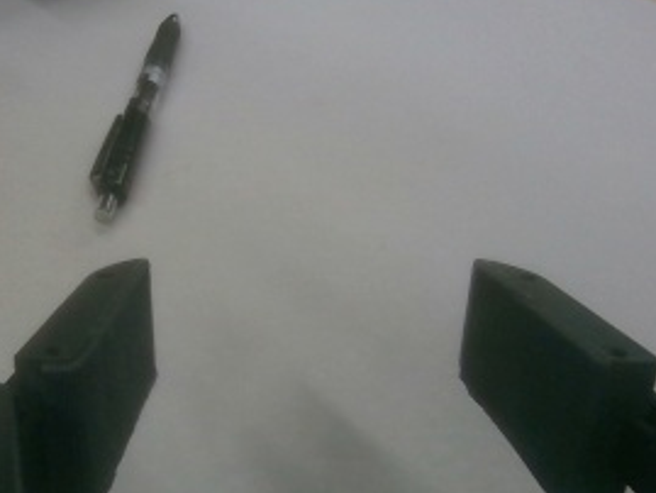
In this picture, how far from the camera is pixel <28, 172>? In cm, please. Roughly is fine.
18 cm

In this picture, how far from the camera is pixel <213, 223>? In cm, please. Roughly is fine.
18 cm

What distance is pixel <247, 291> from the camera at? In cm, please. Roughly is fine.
16 cm

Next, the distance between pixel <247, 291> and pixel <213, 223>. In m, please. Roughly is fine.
0.03 m

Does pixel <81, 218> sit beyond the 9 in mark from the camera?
no

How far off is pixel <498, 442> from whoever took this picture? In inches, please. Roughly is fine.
5 in

